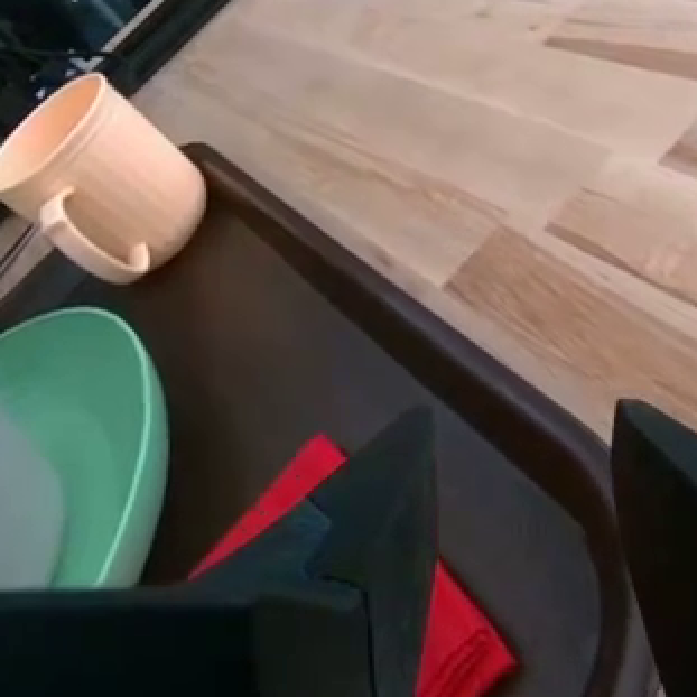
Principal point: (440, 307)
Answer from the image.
Measured from the camera, what are the coordinates of the pale yellow handle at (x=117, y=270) along x right, y down, z forward? Please use millimeters.
(-179, -19, 386)
Find the cup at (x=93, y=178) in the camera frame (x right, y down, z forward) and report its coordinates in millimeters.
(-185, -66, 371)
